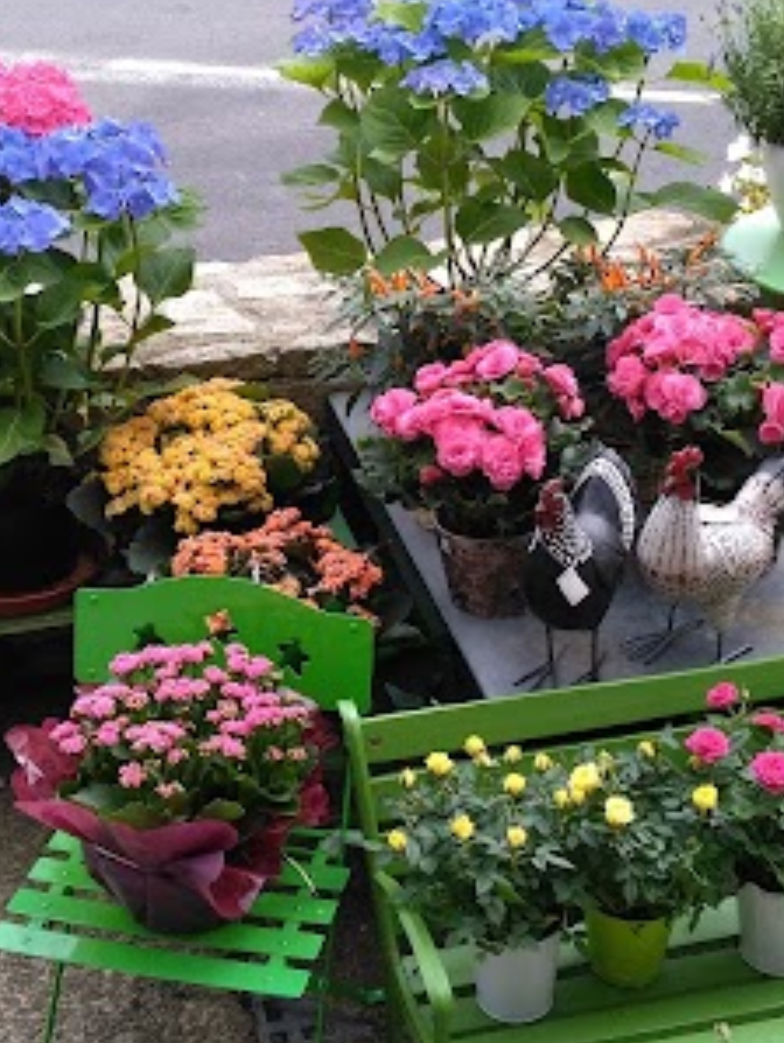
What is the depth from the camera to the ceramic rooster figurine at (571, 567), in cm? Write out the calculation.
Edge pixels: (604, 447), (546, 685)
Actual size parallel to the image plane ≈ 38.0 cm
Size in pixels = √((604 - 546)² + (685 - 447)²) = 245 px
Focal length ≈ 1830 px
Depth = focal length × actual size / size in pixels = 1830 × 38.0 / 245 = 283.8 cm
